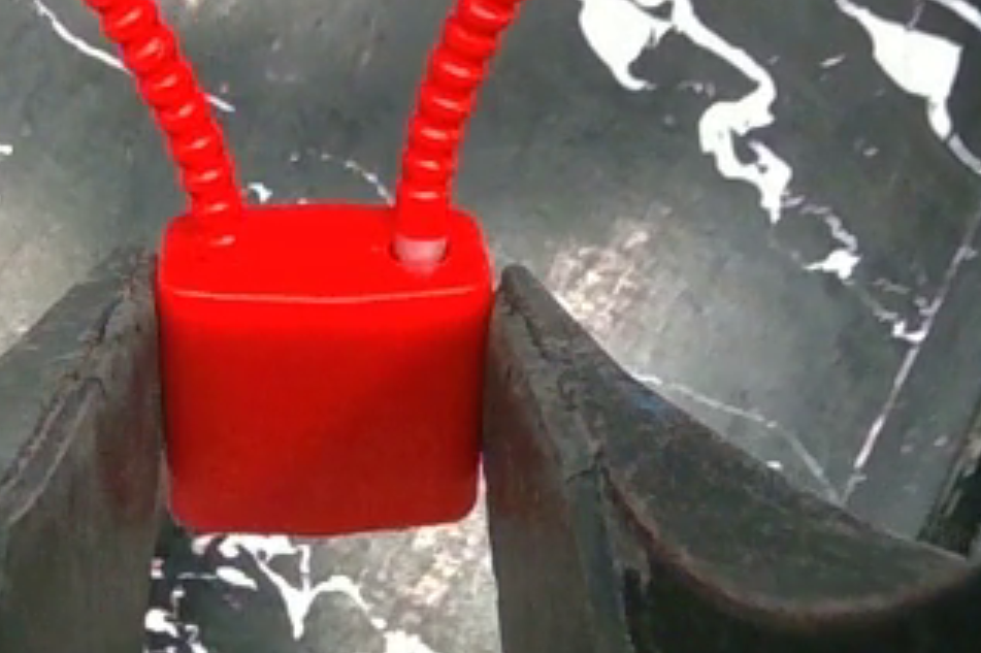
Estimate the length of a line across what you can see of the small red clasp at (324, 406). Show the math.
Actual size: about 3.4 cm
Edge pixels: (324, 205), (324, 533)
Apparent size = 533 - 205 = 328 px
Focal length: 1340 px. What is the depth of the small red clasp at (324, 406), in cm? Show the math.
Depth = focal length * actual size / apparent size = 1340 * 3.4 / 328 = 13.9 cm
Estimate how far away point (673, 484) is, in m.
0.085
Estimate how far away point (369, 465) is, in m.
0.135
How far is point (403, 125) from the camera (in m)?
0.242
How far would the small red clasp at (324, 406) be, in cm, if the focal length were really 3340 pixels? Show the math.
Depth = focal length * actual size / apparent size = 3340 * 3.4 / 328 = 34.6 cm
